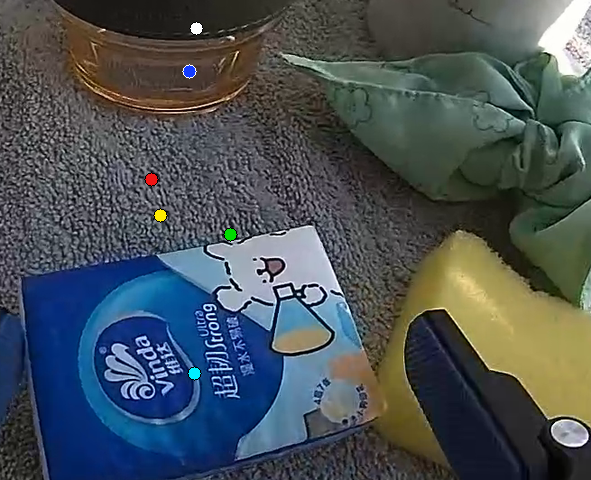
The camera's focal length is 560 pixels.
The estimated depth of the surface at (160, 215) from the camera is 161 millimeters.
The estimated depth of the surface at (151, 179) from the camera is 166 millimeters.
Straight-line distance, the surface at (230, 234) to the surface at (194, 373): 58 millimeters.
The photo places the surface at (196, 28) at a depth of 139 millimeters.
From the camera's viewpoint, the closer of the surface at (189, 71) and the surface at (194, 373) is the surface at (194, 373).
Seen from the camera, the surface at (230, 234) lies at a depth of 164 millimeters.
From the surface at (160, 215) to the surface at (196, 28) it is 55 millimeters.
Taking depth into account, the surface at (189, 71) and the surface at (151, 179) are 35 millimeters apart.
